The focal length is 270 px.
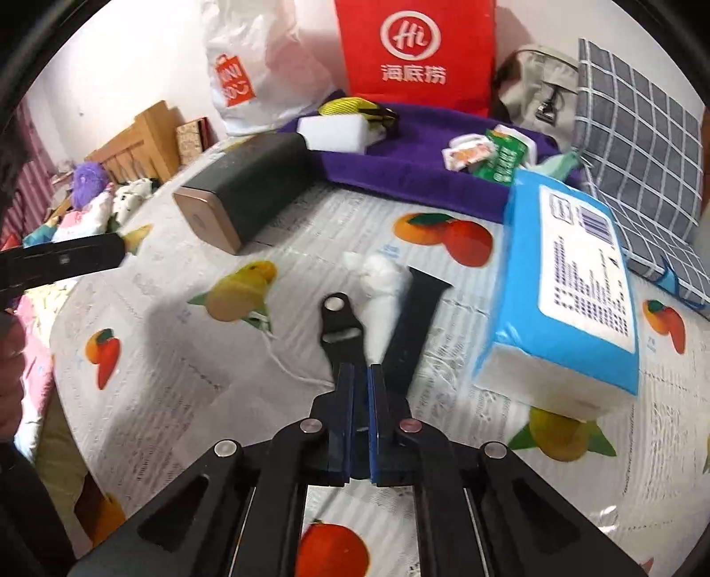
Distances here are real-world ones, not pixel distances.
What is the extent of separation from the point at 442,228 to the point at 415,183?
0.047m

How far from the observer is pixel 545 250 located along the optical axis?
0.117 m

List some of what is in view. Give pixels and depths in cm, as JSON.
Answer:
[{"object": "white cotton ball", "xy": [375, 278], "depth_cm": 17.3}, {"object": "fruit-print tablecloth", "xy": [178, 355], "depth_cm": 16.9}, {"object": "white sponge", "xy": [337, 131], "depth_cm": 26.4}, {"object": "purple towel", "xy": [422, 164], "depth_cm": 21.1}, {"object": "blue tissue pack", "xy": [573, 289], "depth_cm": 10.2}]

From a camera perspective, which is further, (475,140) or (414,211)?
(475,140)

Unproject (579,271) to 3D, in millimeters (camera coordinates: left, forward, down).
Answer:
(-113, 107, -16)

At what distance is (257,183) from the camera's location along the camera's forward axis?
0.206 meters

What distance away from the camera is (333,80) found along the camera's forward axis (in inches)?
14.11

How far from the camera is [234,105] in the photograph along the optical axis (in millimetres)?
350

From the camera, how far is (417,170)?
212mm

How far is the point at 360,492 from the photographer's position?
0.114 metres

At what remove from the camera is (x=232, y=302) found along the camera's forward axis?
19.2 cm

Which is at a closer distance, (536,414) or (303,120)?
(536,414)

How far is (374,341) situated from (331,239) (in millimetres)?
101

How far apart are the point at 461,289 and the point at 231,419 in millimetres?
171

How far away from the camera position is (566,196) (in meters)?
0.141

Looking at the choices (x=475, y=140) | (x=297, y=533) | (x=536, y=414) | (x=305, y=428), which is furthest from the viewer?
(x=475, y=140)

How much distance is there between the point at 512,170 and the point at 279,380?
286 mm

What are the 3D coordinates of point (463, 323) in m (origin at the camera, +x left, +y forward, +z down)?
(-0.065, 0.165, 0.014)
